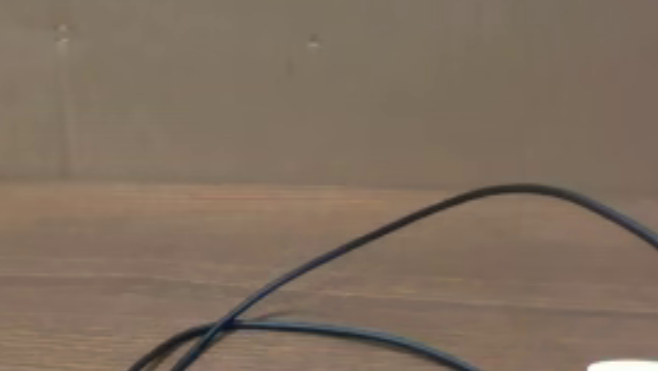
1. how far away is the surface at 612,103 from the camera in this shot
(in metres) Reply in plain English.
The surface at 612,103 is at a depth of 0.632 m.
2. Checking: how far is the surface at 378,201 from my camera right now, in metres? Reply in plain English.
Along the camera's viewing axis, the surface at 378,201 is 0.622 m out.
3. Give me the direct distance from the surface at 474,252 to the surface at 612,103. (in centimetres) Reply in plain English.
The vector from the surface at 474,252 to the surface at 612,103 has a length of 17.1 cm.
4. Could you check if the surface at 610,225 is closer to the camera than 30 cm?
No
